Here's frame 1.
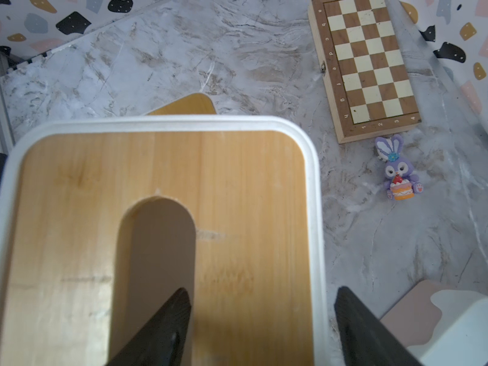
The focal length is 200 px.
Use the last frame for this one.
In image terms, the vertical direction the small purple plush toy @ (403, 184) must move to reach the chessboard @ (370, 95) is up.
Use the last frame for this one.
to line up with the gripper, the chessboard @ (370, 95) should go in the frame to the left.
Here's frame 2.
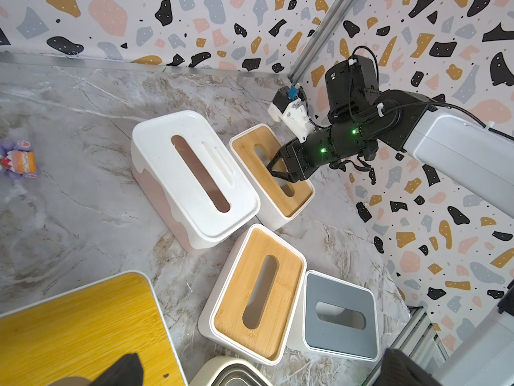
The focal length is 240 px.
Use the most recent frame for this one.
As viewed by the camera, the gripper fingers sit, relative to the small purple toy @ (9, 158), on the right.
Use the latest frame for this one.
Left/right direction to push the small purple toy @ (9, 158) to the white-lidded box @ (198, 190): right.
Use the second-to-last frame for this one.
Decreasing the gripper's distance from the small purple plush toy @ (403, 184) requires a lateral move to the right.
